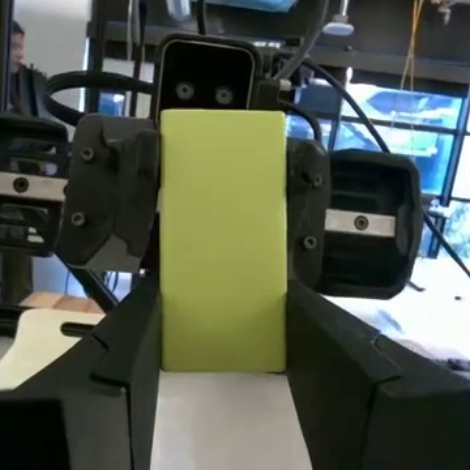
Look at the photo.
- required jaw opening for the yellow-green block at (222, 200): 2.8 cm
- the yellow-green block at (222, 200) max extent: 5.8 cm
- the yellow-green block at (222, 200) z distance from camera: 9.6 cm
